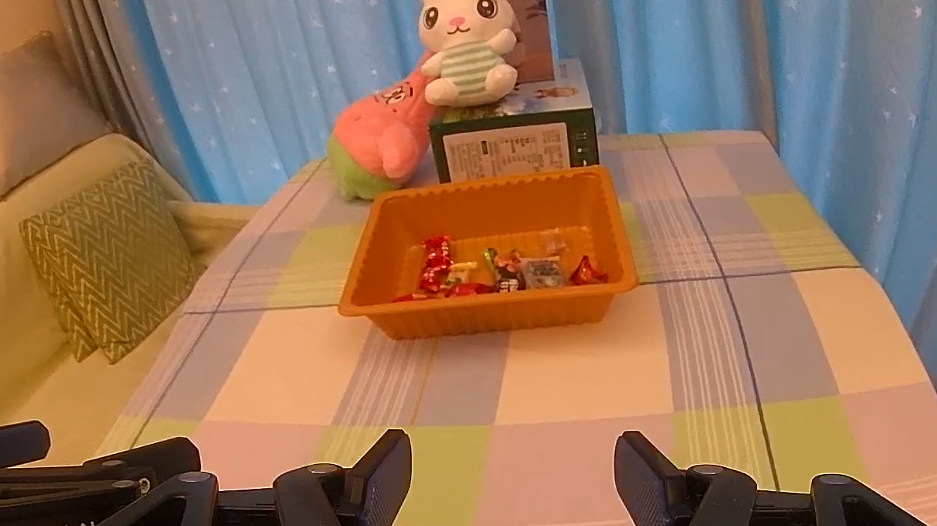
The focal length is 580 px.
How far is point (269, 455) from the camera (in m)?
0.462
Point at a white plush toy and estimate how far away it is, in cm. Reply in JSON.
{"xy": [468, 22], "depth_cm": 63.6}
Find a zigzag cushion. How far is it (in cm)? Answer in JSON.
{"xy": [115, 252], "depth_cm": 113.4}
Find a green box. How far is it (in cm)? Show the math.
Position in the image: (542, 126)
Opposite edges: (430, 131), (593, 110)
Apparent size = √((593 − 430)² + (131 − 110)²) = 164 px
True size ≈ 19.7 cm
Distance from the camera = focal length × true size ÷ apparent size = 580 × 19.7 ÷ 164 = 69.7 cm
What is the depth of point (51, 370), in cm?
111.0
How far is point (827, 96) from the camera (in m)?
0.834
